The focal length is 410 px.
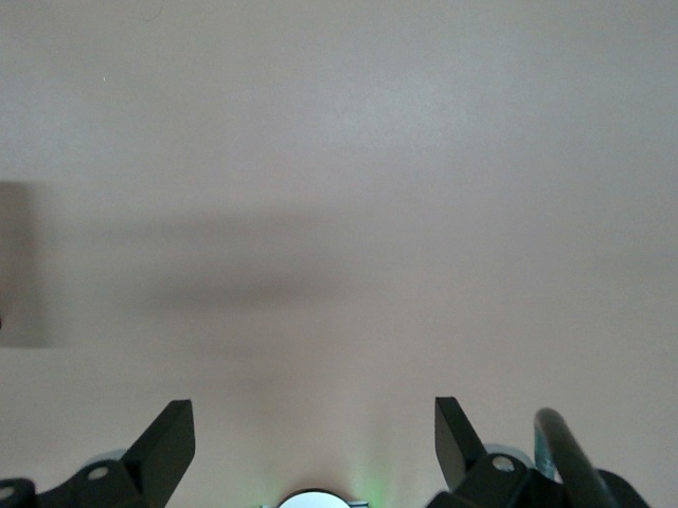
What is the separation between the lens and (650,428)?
675 millimetres

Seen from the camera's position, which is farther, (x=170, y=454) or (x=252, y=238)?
(x=252, y=238)

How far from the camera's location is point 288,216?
0.586m

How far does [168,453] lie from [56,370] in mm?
652

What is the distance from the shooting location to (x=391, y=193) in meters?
0.581

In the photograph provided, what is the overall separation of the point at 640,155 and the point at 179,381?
0.762 meters

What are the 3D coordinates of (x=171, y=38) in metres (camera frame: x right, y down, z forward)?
(-0.223, -0.284, 0.531)

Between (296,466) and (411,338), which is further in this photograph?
(296,466)

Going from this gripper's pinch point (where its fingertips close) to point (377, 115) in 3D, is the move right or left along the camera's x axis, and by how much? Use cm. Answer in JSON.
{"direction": "right", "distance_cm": 6.0}

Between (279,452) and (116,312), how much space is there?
34.2cm

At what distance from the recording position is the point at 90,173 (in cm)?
56.8

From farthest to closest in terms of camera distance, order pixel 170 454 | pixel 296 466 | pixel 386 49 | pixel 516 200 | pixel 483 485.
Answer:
pixel 296 466 → pixel 516 200 → pixel 386 49 → pixel 170 454 → pixel 483 485

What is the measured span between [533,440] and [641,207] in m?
0.406

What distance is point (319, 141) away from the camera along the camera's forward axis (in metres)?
0.563

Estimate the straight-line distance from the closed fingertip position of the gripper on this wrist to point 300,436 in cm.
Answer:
56.0

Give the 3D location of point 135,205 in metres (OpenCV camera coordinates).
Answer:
(-0.294, -0.071, 0.579)

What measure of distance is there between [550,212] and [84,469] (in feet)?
2.039

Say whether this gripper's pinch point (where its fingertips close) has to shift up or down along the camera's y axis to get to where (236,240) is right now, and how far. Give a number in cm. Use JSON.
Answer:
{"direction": "up", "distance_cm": 8.1}

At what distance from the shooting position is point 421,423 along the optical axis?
0.667m

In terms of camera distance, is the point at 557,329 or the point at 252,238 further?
the point at 557,329

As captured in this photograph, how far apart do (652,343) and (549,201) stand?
294 mm

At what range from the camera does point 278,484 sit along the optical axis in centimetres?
68.9

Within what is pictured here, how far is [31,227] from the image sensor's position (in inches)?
22.95

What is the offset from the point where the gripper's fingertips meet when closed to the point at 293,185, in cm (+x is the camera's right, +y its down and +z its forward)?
(-5.6, -15.8, 41.3)

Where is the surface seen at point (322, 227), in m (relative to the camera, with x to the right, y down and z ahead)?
(-0.027, -0.041, 0.590)

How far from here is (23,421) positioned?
0.655 metres

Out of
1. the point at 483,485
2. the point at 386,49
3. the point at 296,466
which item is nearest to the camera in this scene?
the point at 483,485
